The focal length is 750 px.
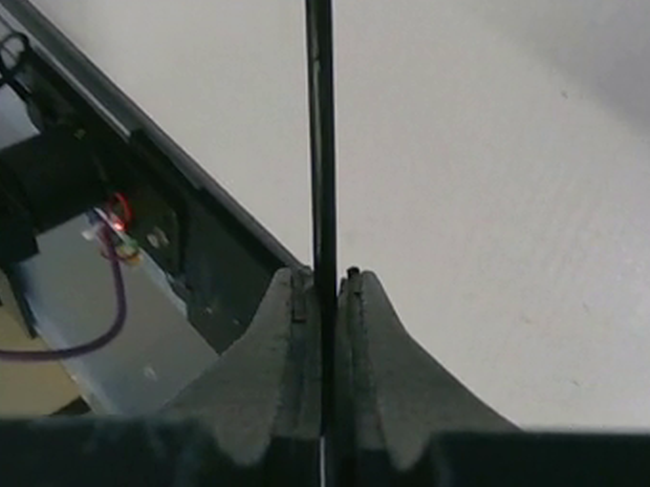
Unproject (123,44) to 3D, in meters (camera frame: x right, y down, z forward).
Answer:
(-0.114, -0.112, 0.416)

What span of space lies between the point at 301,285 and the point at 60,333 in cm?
83.6

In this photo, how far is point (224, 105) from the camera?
366 mm

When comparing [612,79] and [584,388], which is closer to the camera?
[612,79]

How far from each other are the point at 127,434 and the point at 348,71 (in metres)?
0.263

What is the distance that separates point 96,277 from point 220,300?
24.3 cm

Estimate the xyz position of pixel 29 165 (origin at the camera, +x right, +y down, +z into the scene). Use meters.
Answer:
(-0.189, -0.051, 0.478)

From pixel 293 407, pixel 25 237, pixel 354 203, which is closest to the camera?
pixel 293 407

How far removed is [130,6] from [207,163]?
0.092 m

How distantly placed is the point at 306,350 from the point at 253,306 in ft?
1.141

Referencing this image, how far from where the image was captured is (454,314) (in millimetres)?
307

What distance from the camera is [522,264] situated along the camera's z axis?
26.5cm

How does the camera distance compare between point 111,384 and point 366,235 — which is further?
point 111,384

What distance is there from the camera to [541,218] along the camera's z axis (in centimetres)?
24.8

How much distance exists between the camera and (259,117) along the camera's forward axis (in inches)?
13.64

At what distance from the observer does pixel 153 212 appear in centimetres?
47.6

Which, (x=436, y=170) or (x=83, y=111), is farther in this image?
(x=83, y=111)

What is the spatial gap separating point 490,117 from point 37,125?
1.382 feet

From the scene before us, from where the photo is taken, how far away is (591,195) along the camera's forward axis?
229 millimetres

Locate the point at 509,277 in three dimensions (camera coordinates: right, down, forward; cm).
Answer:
(6.8, 1.2, 27.3)

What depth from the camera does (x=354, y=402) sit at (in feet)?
0.273

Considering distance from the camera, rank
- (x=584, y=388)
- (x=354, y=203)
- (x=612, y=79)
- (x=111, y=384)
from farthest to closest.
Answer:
1. (x=111, y=384)
2. (x=354, y=203)
3. (x=584, y=388)
4. (x=612, y=79)

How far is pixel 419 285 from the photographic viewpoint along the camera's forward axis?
315 mm
